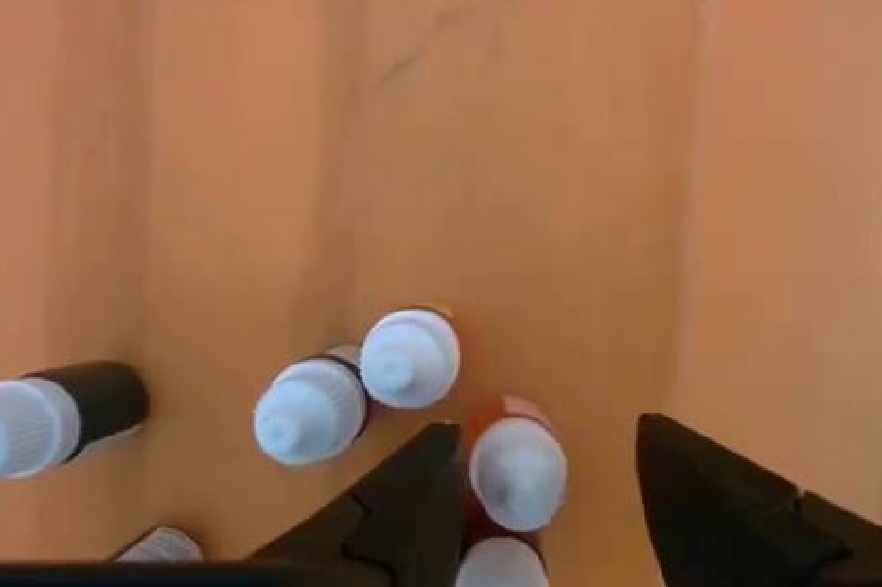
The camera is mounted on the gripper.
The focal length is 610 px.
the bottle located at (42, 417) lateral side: left
